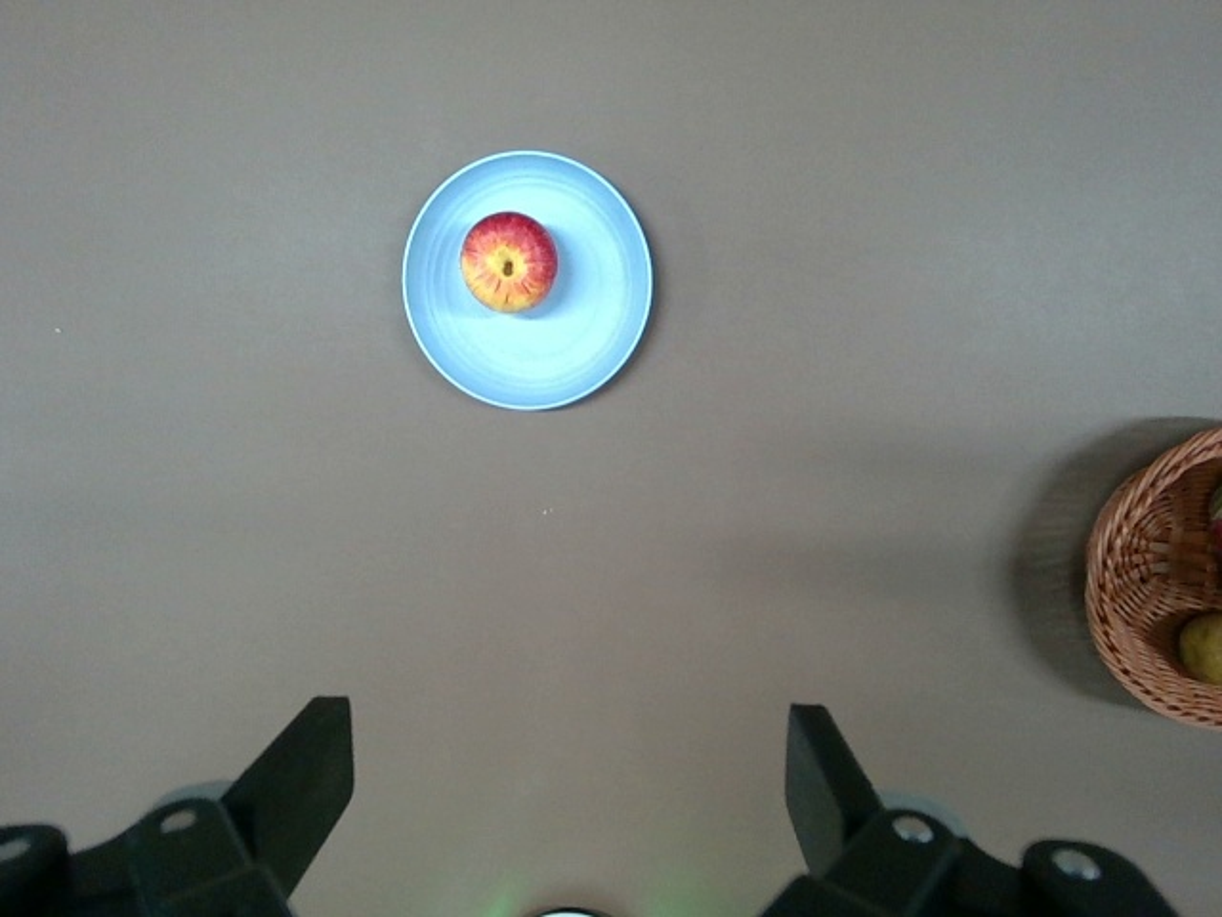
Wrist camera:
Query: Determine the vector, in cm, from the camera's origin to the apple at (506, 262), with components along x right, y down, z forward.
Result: (-8.1, -15.0, 54.3)
